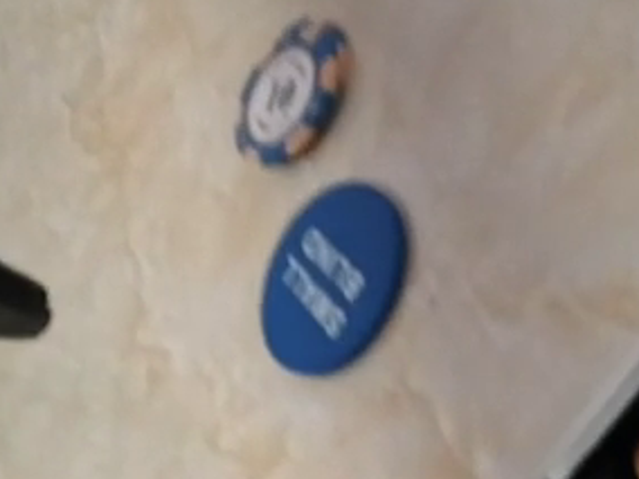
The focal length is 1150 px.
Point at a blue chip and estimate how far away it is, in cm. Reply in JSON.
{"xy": [291, 100], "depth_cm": 29.9}
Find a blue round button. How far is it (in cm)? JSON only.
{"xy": [340, 257], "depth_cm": 27.0}
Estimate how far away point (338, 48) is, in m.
0.30
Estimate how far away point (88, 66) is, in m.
0.42
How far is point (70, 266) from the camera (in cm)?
38.2
